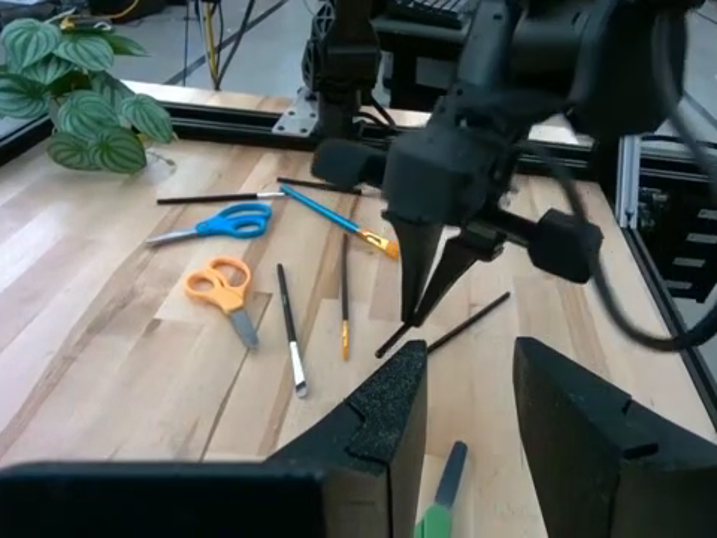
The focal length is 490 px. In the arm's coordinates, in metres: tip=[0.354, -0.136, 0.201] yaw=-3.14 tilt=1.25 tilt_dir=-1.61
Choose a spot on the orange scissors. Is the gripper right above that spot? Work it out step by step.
Orange scissors: pixel (223, 293)
Going straight down, the gripper lands: below the picture
Error right in the picture ≈ -0.164 m
Error up in the picture ≈ 0.239 m
Picture right, in the arm's axes = (cos(yaw), sin(yaw)) = (cos(-3.14), sin(-3.14)) = (-1.000, -0.002)
Picture up, in the arm's axes = (-sin(yaw), cos(yaw)) = (0.002, -1.000)
Move = error right × picture right + error up × picture up = -0.164 × (-1.000, -0.002) + 0.239 × (0.002, -1.000) = (0.164, -0.239) m
New position = tip + move = (0.354, -0.136) + (0.164, -0.239) = (0.518, -0.375) m
Distance to move = √(0.164² + (-0.239)²) = 0.290 m
Lined up (within 0.02 m)? 0.290 ≥ 0.02, so no
